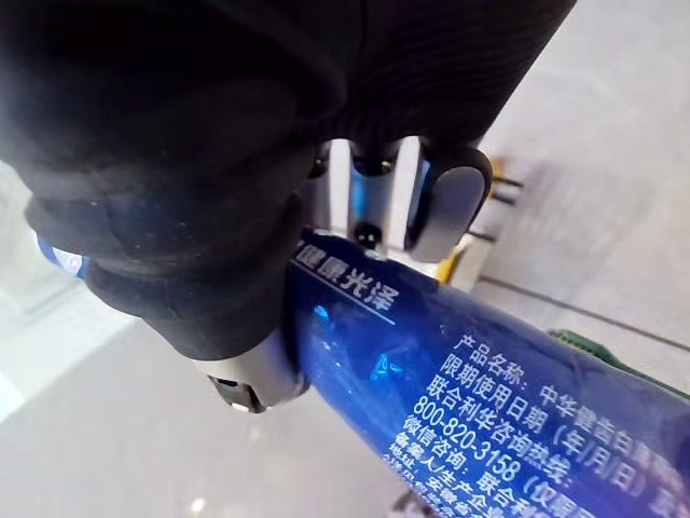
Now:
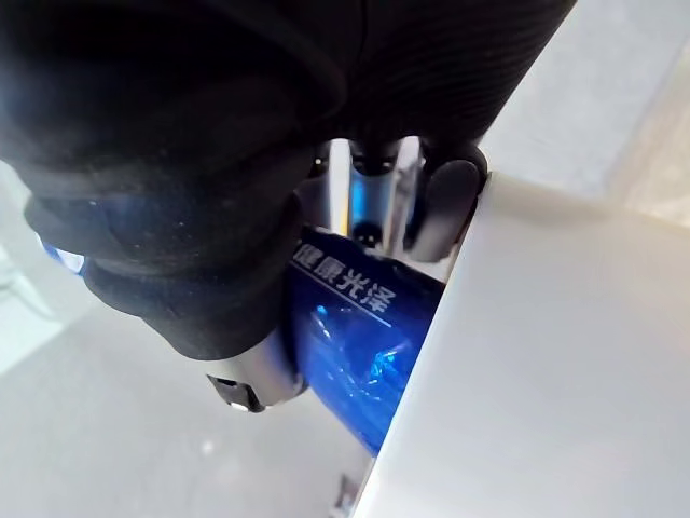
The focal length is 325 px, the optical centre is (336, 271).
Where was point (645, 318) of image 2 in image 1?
out of view
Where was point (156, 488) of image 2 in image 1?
[230, 481]
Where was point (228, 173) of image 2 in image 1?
on the gripper
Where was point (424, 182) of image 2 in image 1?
on the gripper
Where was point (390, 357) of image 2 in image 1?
moved
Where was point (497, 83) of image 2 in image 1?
on the gripper
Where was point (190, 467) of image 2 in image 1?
[260, 464]
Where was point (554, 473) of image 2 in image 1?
out of view
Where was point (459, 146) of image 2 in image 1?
on the gripper
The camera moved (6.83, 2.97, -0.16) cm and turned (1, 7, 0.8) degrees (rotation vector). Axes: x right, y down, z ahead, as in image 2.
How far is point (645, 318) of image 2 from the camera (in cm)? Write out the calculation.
Same point in image 1: out of view, so can't triangulate
Depth ≈ 6.3 cm
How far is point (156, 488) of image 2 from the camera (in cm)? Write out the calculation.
Same point in image 1: (230, 481)
Lens distortion: small
With the camera's turn undone = (230, 481) rotated by (-1, -7, -0.8) degrees = (186, 502)
Disparity in x = 186 - 156 = 30 px
Pixels from centre = 186 - 336 = -150 px
Depth = (focal length × move right - pixels from centre × move ahead) / disparity = (325 × 6.83 - (-150) × (-0.16)) / 30 = (2219.75 - 24) / 30 = 2195.75 / 30 = 73.2 cm
